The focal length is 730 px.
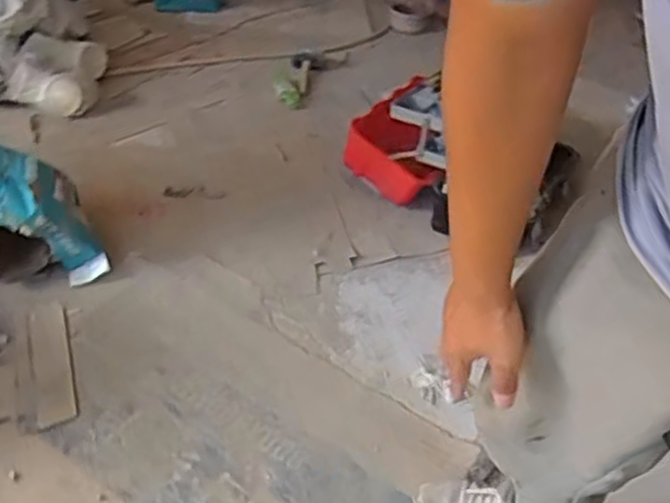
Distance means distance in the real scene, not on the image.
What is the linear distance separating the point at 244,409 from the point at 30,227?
1.836ft

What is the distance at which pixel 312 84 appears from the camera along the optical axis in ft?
8.079

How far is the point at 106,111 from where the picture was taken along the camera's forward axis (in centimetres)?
213.4

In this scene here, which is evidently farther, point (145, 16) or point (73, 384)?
point (145, 16)

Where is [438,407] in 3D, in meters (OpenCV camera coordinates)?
(0.197, 0.303, 1.460)

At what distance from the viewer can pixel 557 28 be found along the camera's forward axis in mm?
468

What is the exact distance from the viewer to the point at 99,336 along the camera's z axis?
1447mm

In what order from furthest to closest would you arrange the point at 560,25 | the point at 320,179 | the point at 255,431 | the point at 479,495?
1. the point at 320,179
2. the point at 255,431
3. the point at 479,495
4. the point at 560,25

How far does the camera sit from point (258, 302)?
160.2cm

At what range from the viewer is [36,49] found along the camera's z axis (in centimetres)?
206.4

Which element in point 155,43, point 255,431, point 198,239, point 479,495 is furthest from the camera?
point 155,43

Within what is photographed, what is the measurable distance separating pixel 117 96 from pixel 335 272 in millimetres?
968

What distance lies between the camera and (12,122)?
6.623 ft

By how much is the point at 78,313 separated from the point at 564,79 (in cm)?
121.5

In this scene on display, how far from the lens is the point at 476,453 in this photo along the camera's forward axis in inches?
54.05

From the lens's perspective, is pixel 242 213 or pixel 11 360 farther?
pixel 242 213

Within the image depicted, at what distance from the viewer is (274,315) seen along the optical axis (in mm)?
1573

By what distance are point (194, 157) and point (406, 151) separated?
23.09 inches

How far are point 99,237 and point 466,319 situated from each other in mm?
1192

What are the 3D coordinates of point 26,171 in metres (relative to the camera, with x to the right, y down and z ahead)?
(-0.622, -0.161, 1.411)

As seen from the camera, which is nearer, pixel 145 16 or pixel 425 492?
pixel 425 492

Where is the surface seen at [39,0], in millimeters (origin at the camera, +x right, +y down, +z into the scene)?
(-852, -724, 2019)

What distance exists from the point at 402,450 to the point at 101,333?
0.636 metres
